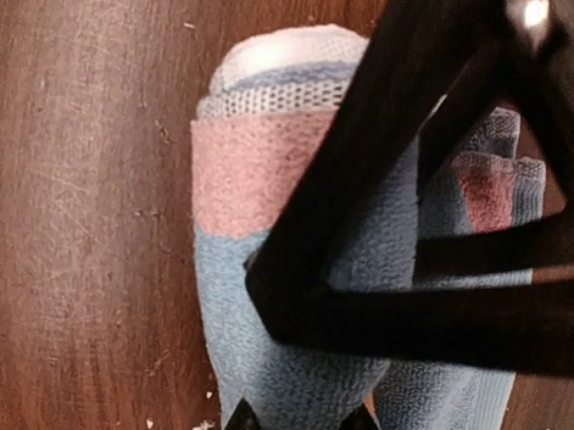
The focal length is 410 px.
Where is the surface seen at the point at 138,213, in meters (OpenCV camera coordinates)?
(-0.041, 0.000, 0.108)

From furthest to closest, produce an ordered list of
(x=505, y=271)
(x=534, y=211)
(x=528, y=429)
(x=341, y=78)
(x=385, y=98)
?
(x=528, y=429), (x=534, y=211), (x=505, y=271), (x=341, y=78), (x=385, y=98)

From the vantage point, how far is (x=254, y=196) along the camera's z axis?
74mm

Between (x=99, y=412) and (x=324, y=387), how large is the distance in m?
0.082

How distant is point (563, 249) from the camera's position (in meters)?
0.082

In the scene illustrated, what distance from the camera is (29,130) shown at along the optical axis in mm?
99

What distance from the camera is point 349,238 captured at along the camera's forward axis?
6.7 cm

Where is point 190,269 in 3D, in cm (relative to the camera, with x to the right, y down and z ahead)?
(-2.7, 1.5, 11.3)

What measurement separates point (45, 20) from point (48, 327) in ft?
0.294

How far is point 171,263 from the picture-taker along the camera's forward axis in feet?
0.366

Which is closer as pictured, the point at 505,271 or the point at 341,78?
the point at 341,78

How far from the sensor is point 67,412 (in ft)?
0.362

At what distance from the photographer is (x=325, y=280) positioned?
6.8 cm

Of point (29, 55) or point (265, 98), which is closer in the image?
point (265, 98)

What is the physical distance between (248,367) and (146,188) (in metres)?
0.056

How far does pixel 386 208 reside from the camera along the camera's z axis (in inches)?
2.78

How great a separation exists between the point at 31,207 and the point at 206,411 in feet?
0.264

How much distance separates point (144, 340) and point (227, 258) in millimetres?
52

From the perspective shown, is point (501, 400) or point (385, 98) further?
point (501, 400)

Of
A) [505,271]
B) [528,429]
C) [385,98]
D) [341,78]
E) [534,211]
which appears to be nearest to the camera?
[385,98]

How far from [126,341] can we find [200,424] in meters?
0.036

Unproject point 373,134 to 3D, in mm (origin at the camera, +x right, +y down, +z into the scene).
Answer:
(11, -10, 51)

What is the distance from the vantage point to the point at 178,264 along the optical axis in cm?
11.2
